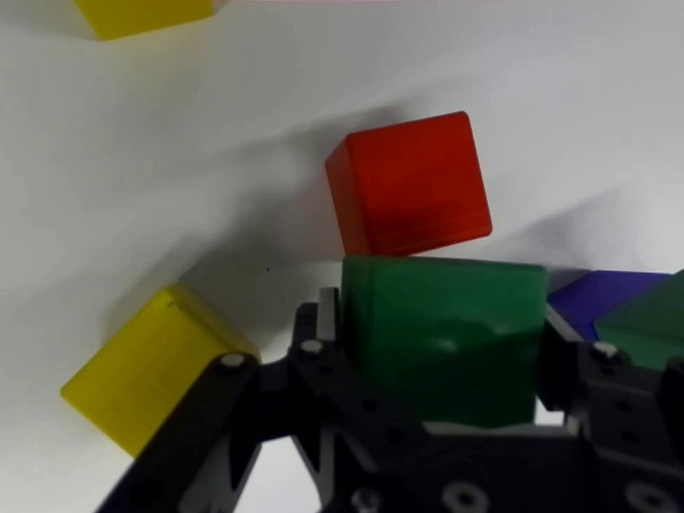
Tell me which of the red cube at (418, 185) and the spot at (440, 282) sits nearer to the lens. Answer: The spot at (440, 282).
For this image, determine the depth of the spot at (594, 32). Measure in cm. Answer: 25.7 cm.
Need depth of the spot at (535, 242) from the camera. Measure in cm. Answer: 25.1 cm.
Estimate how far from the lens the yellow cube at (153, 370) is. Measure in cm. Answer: 16.5 cm.
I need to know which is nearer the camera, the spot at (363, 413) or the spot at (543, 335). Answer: The spot at (363, 413).
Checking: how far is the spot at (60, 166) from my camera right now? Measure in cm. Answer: 20.4 cm.
